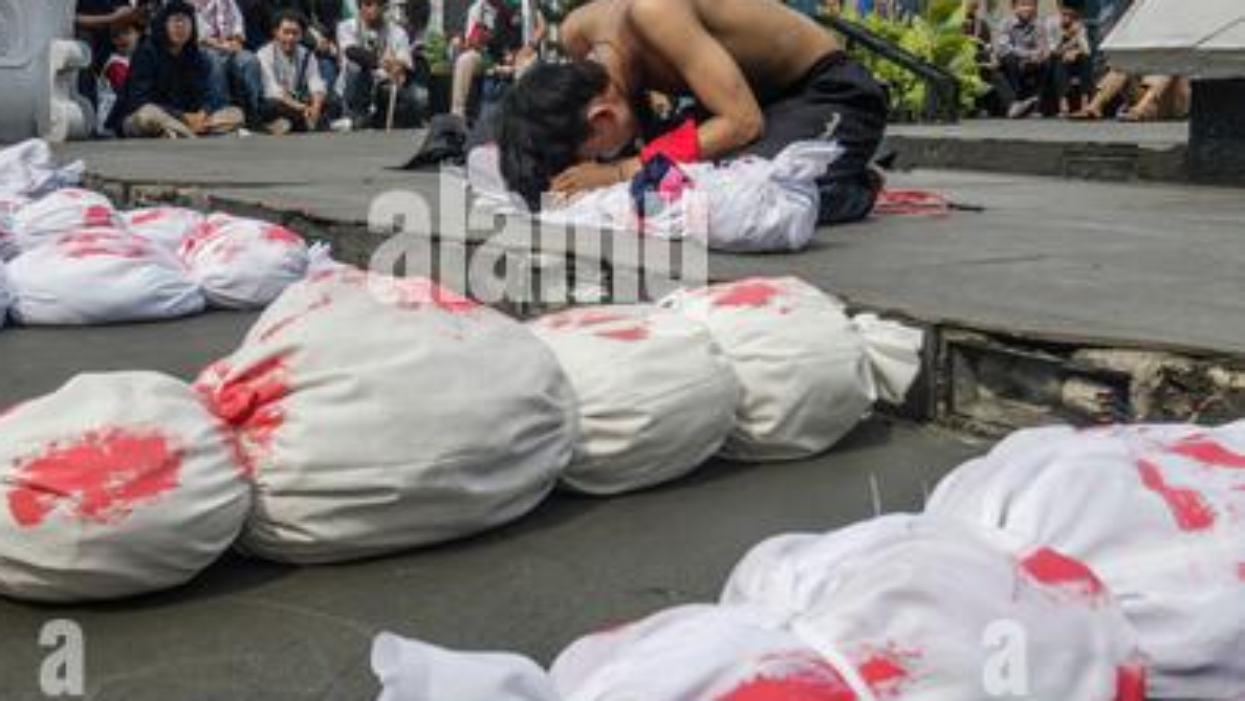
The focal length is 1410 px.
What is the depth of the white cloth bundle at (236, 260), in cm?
383.6
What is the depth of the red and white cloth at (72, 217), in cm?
417.2
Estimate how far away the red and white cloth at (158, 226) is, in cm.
418.8
